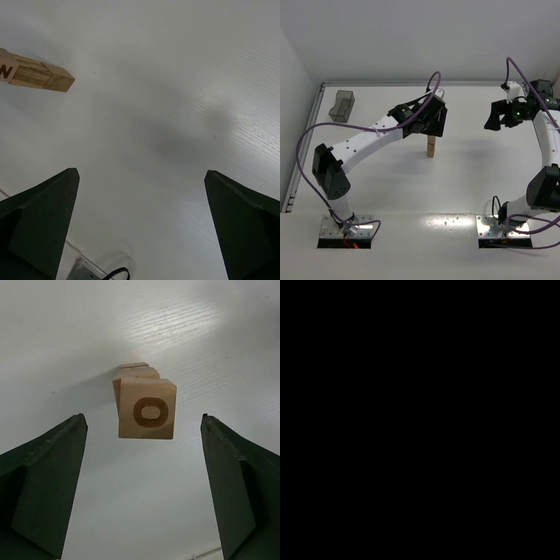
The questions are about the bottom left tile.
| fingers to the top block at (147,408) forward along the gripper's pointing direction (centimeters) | 0.5 |
